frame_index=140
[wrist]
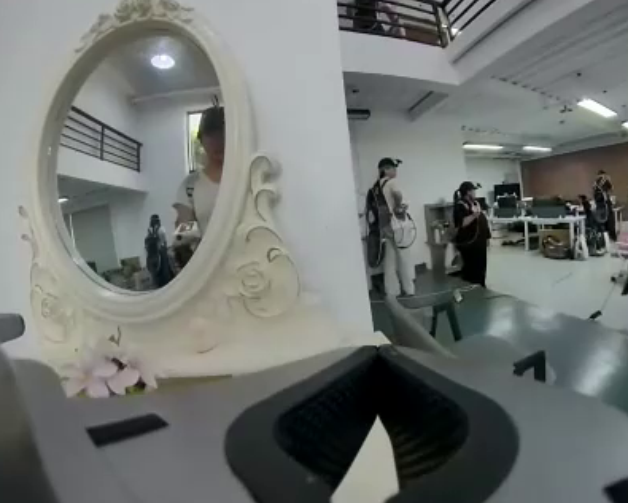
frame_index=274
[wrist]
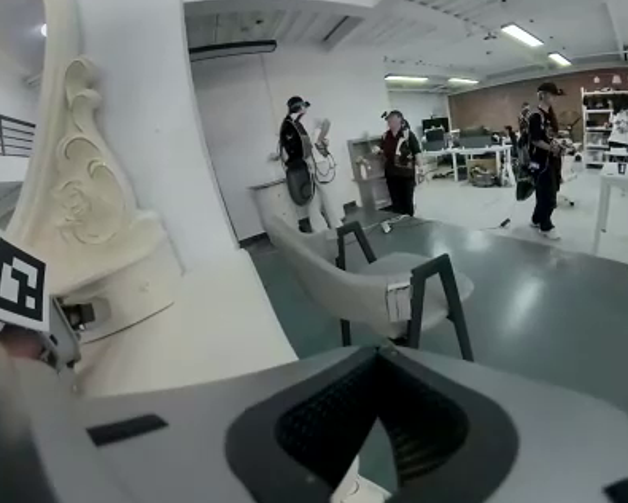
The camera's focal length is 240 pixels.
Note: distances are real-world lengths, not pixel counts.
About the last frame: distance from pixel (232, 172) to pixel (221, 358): 301cm
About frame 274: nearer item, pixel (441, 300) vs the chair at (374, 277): The chair at (374, 277)
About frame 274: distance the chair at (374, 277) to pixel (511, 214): 293cm
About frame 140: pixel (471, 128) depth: 336cm
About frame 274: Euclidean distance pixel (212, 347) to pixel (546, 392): 25cm
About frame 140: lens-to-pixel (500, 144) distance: 336cm
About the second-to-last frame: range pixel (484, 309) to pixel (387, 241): 125cm
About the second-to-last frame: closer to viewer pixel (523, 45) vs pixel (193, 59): Pixel (193, 59)
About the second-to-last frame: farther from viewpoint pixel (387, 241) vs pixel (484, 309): Pixel (387, 241)
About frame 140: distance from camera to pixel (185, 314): 44cm
